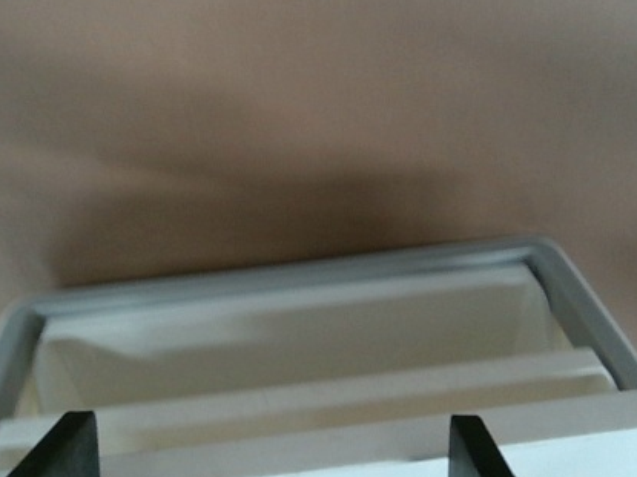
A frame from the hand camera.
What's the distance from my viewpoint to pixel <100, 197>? 0.284 m.
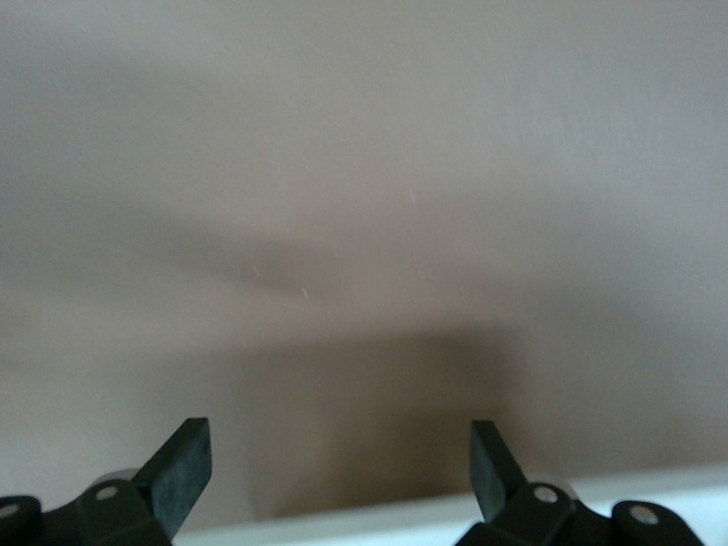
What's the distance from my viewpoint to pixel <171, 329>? 0.307 m.
